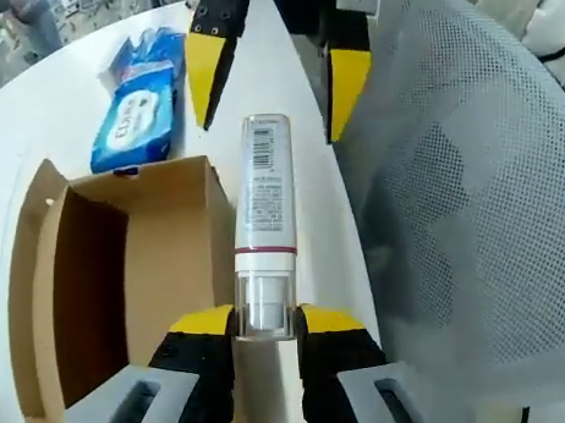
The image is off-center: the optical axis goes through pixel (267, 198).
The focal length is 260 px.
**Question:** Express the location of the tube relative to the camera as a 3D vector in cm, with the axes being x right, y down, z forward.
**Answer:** (-0.1, 1.7, 11.6)

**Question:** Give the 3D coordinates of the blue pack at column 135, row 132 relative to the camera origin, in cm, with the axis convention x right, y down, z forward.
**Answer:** (-17.1, -7.6, 29.5)

